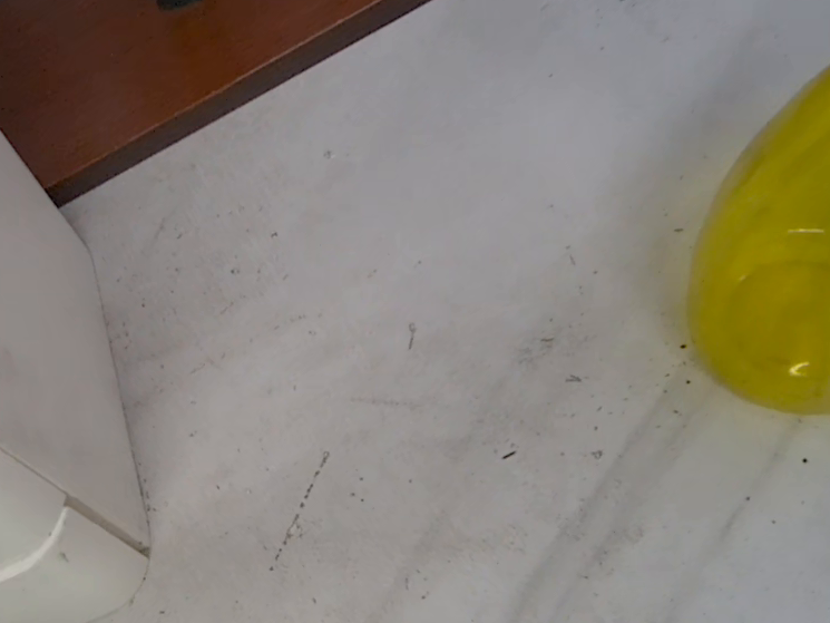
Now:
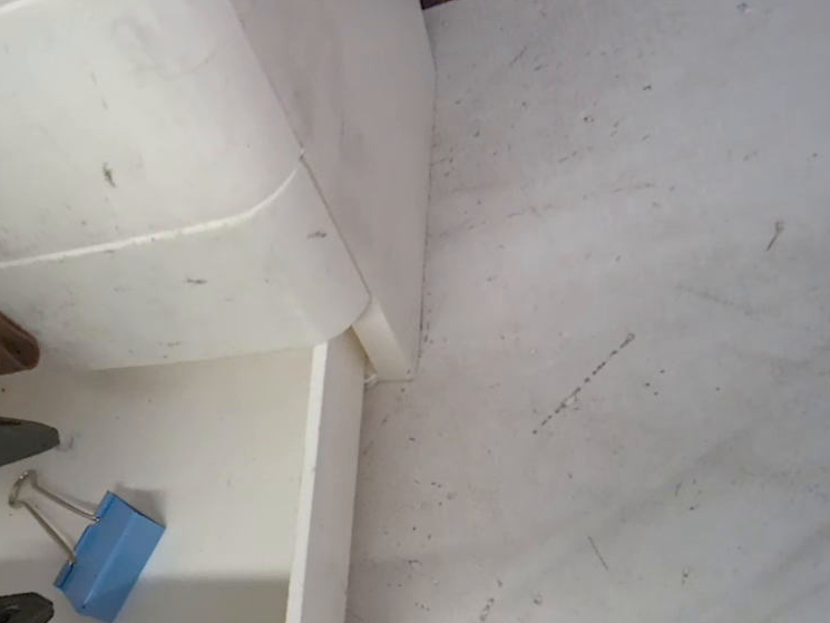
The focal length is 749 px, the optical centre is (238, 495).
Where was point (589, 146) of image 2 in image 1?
[242, 295]
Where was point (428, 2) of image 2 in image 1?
[62, 200]
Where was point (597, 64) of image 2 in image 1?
[228, 223]
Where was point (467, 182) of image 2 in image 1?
[146, 351]
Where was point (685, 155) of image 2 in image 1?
[322, 285]
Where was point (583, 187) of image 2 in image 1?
[247, 332]
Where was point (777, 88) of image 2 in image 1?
[374, 215]
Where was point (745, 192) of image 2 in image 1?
[378, 305]
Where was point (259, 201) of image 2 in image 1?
out of view
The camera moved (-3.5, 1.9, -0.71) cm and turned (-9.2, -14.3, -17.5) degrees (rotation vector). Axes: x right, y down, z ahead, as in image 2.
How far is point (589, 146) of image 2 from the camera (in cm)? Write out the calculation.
Same point in image 1: (242, 295)
Lens distortion: small, but non-square pixels can throw off triangulation
Depth by eye ~ 33.9 cm
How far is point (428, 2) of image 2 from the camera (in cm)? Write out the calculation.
Same point in image 1: (62, 200)
Lens distortion: small, but non-square pixels can throw off triangulation
Depth by eye ~ 39.1 cm
